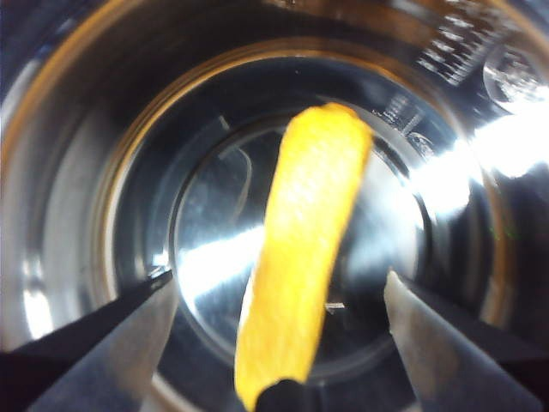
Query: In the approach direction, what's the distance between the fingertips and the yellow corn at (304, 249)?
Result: It's 2cm.
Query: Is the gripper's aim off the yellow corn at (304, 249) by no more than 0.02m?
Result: Yes
